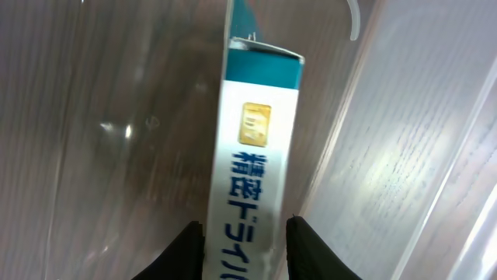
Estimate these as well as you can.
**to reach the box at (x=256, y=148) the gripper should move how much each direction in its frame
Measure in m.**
right by 0.003, up by 0.034, forward by 0.002

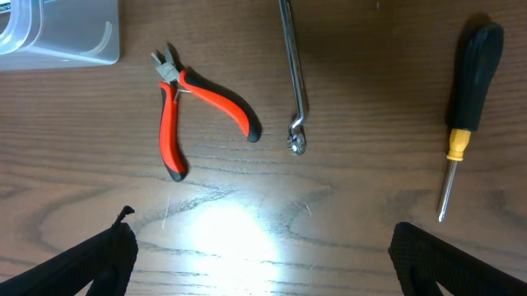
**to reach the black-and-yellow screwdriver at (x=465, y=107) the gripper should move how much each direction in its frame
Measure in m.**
right by 0.149, up by 0.017, forward by 0.118

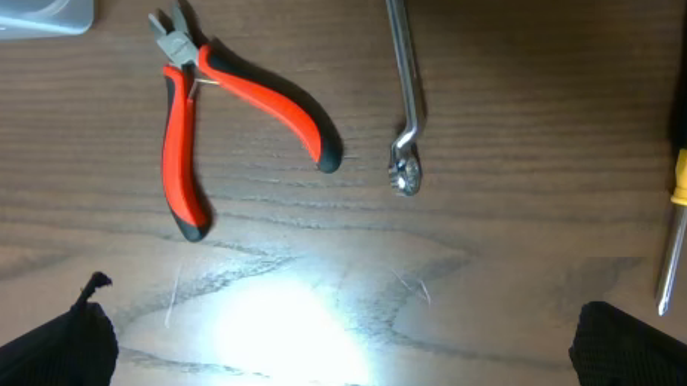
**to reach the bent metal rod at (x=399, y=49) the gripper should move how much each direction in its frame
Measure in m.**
right by 0.026, up by 0.029, forward by 0.147

